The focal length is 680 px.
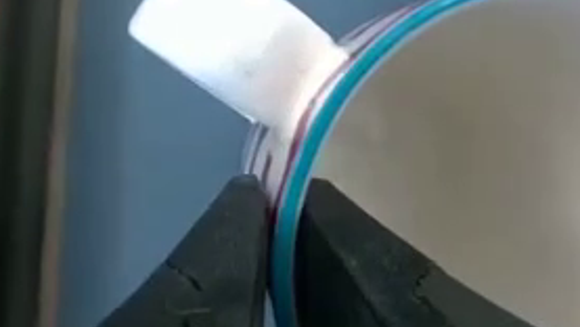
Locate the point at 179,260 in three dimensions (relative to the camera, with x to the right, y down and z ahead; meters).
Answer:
(-0.013, 0.011, 0.077)

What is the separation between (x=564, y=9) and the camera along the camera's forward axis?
0.370 feet

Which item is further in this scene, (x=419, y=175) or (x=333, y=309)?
(x=419, y=175)

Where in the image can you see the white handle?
(222,42)

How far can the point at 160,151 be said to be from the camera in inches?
7.49

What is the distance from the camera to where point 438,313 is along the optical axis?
0.068 metres

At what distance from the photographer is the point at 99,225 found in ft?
0.610

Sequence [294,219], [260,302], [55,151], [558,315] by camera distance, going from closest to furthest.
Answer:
[260,302] → [294,219] → [558,315] → [55,151]

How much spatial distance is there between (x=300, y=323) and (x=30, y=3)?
126mm

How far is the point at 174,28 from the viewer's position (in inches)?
3.92

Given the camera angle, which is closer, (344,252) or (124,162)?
(344,252)

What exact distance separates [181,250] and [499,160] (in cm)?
8.2

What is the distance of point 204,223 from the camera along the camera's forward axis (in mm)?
88

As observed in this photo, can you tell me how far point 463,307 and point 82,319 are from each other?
0.457ft

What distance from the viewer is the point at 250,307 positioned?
0.067 metres

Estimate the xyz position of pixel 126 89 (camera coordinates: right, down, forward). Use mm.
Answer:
(-47, -21, 188)

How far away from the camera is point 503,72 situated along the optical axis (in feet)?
0.424

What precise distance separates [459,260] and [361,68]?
6.4 cm
